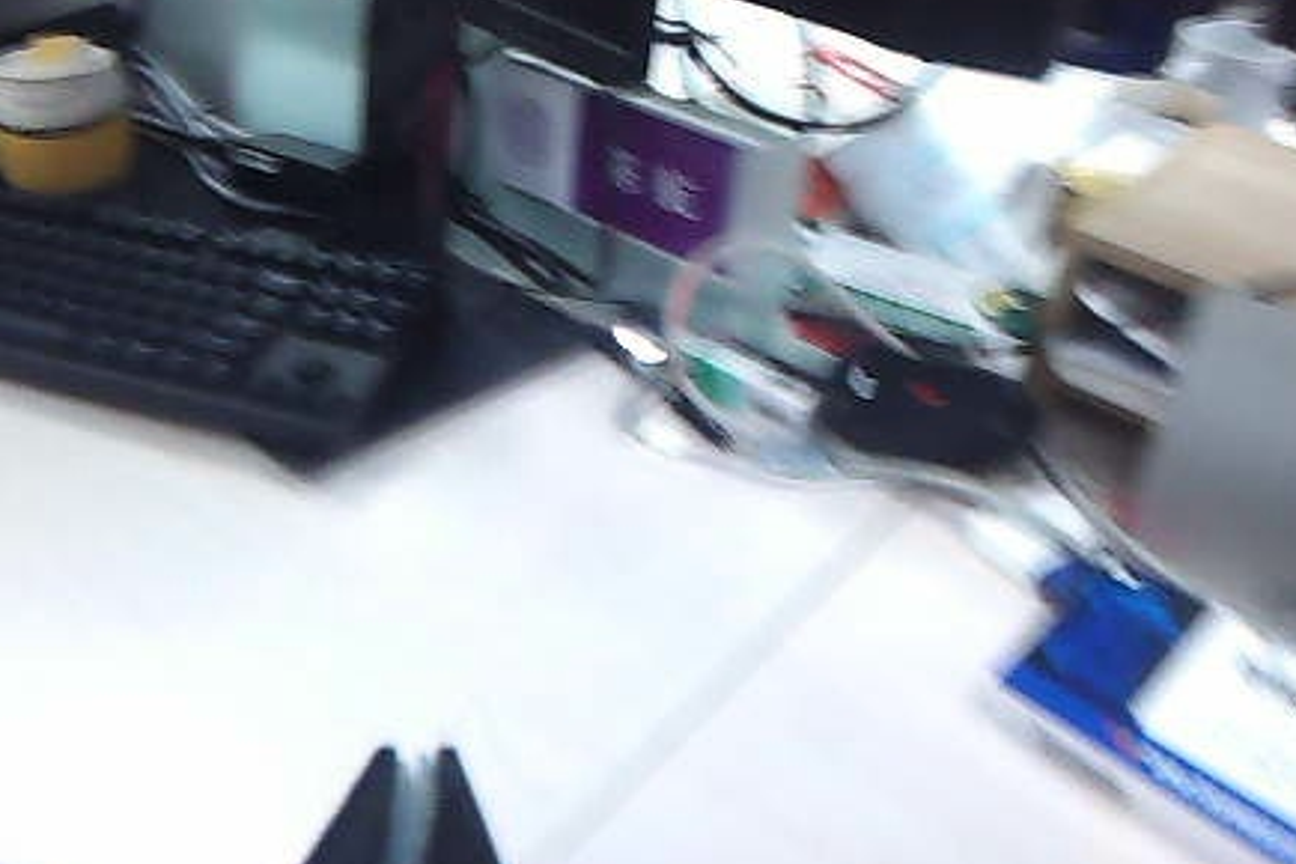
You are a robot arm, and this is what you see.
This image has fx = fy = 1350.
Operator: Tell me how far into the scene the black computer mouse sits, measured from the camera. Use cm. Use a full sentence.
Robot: The black computer mouse sits 71.4 centimetres from the camera.
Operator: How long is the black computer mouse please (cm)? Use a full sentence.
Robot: The estimated length of the black computer mouse is 10.2 centimetres.
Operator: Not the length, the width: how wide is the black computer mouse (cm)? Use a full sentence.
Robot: The true width of the black computer mouse is 5.6 centimetres.
